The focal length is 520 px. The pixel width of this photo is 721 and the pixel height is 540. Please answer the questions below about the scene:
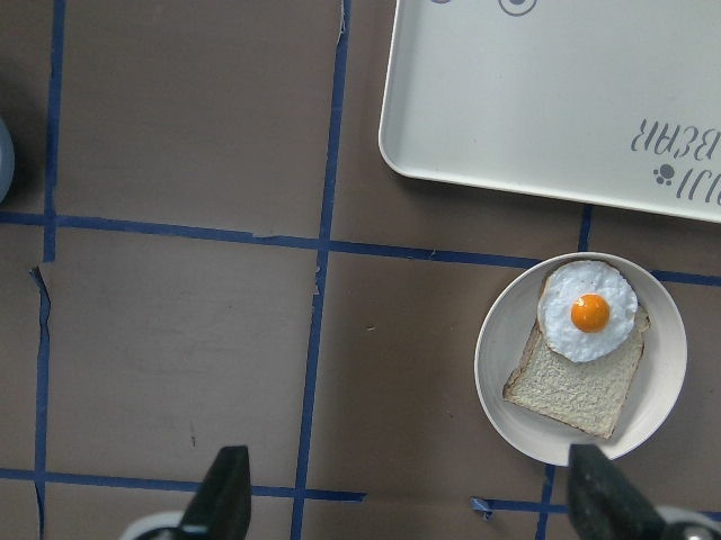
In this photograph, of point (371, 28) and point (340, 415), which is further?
point (340, 415)

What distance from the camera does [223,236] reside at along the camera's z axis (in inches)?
18.36

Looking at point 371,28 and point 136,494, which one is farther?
point 136,494

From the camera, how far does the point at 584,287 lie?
463 millimetres

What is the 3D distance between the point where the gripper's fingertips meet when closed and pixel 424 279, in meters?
0.328

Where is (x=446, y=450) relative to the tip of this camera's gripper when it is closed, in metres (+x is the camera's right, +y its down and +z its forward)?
(0.067, 0.113, 0.339)

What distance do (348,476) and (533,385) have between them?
0.193 metres

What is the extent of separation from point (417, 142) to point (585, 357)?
0.805 ft

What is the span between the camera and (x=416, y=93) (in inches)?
18.18

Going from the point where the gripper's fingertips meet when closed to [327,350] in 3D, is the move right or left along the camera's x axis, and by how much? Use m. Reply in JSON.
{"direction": "left", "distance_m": 0.046}

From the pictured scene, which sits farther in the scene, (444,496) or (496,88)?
(444,496)

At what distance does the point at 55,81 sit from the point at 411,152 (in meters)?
0.311

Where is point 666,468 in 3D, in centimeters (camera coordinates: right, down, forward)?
(30.0, 19.5, 51.6)

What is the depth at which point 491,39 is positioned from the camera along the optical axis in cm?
46.1

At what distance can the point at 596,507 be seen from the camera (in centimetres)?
12.7

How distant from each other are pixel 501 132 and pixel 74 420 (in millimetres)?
467

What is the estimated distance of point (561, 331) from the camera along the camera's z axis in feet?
1.527

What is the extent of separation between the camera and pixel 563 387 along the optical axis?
1.574 feet

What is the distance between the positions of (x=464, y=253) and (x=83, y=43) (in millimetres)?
377

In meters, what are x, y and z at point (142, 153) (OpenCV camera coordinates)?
(-0.192, -0.103, 0.455)

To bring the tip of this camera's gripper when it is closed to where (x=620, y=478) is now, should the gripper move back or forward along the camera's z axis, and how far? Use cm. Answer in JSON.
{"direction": "back", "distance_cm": 3.6}

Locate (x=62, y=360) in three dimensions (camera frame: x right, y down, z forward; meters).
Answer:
(-0.271, 0.080, 0.469)

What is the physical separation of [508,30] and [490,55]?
0.087ft

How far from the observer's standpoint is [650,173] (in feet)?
1.581

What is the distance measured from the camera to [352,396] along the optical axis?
488 millimetres
